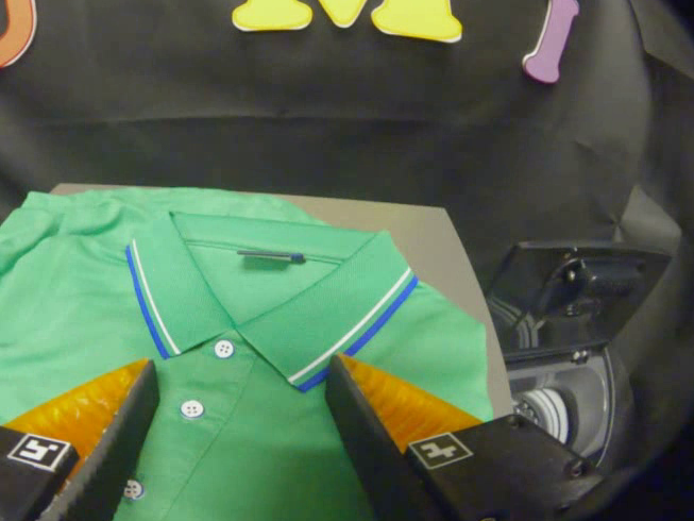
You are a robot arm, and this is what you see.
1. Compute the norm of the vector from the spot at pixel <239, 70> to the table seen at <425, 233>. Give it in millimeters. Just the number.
415
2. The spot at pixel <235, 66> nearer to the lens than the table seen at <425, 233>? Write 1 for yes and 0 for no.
0
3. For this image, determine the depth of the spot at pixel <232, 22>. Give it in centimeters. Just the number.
36.3
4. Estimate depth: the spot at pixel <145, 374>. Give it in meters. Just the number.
0.112
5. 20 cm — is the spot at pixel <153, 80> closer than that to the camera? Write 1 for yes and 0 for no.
0
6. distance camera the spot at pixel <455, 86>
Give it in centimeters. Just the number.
51.4
